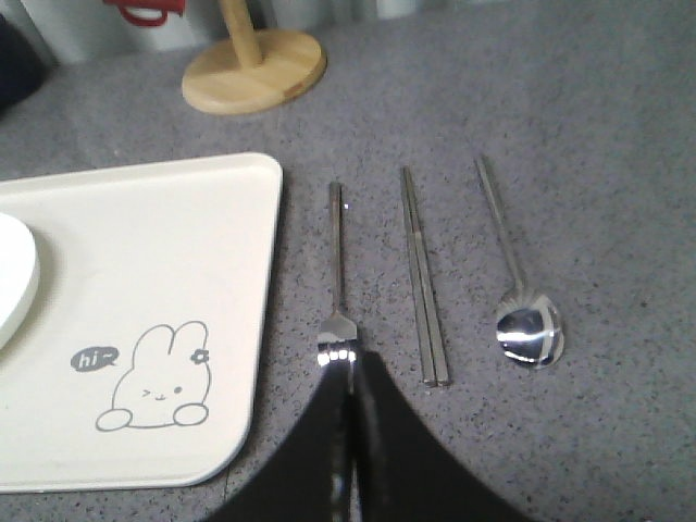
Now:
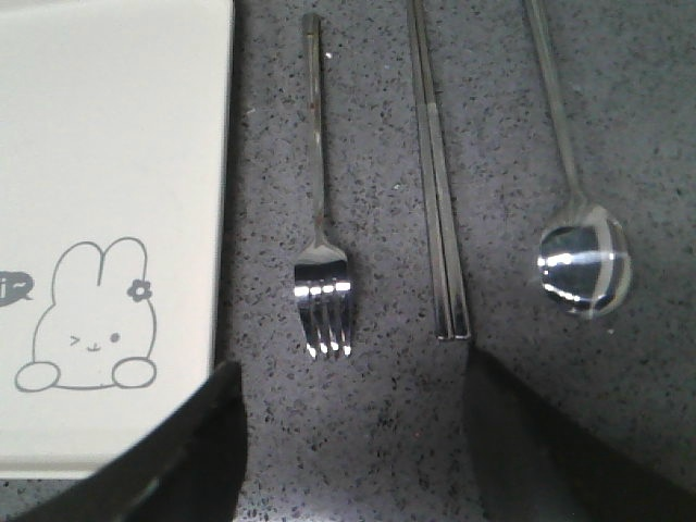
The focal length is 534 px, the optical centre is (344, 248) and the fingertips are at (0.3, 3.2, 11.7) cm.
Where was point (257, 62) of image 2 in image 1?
[296, 210]
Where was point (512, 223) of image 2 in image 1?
[478, 306]
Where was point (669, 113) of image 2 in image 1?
[584, 237]
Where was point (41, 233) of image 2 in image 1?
[129, 320]
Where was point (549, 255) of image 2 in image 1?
[504, 326]
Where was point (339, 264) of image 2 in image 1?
[351, 335]
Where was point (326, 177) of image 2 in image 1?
[342, 279]
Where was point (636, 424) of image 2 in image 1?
[578, 441]
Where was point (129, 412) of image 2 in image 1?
[184, 443]
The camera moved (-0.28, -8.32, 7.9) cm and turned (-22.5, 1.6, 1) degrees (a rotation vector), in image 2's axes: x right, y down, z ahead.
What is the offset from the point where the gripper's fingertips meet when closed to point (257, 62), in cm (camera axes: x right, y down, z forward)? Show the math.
In image 1: (296, 210)
Lens distortion: small
Corrected for the turn = (296, 210) rotated by (22.5, -1.6, -1) degrees = (272, -18)
Disparity in y = -18 − 62 = -80 px
Pixels from centre = -18 − 248 = -266 px
Depth = (focal length × move down − pixels from centre × move ahead) ÷ disparity = (534 × (-8.32) − (-266) × 7.9) ÷ (-80) = (-4442.88 − (-2101.4)) ÷ (-80) = -2341.48 ÷ (-80) = 29.3 cm
Right of the camera = (x − centre x) × depth ÷ focal length = (257 − 344) × 29.3 ÷ 534 = -4.8 cm
Down from the camera = (y − centre y) × depth ÷ focal length = (62 − 248) × 29.3 ÷ 534 = -10.2 cm
Offset = (right, down, depth) − fingertips = (-4.8, -10.2, 29.3) − (0.3, 3.2, 11.7) = (-5.1, -13.4, 17.6) cm
Is that point where the fingertips would close? no
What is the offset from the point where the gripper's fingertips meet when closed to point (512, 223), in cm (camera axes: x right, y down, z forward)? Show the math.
In image 1: (478, 306)
Lens distortion: small
Corrected for the turn = (478, 306) rotated by (22.5, -1.6, -1) degrees = (466, 90)
Disparity in y = 90 − 223 = -133 px
Pixels from centre = 90 − 248 = -158 px
Depth = (focal length × move down − pixels from centre × move ahead) ÷ disparity = (534 × (-8.32) − (-158) × 7.9) ÷ (-133) = (-4442.88 − (-1248.2)) ÷ (-133) = -3194.68 ÷ (-133) = 24.0 cm
Right of the camera = (x − centre x) × depth ÷ focal length = (512 − 344) × 24.0 ÷ 534 = 7.6 cm
Down from the camera = (y − centre y) × depth ÷ focal length = (223 − 248) × 24.0 ÷ 534 = -1.1 cm
Offset = (right, down, depth) − fingertips = (7.6, -1.1, 24.0) − (0.3, 3.2, 11.7) = (7.3, -4.3, 12.3) cm
Is that point where the fingertips would close? no
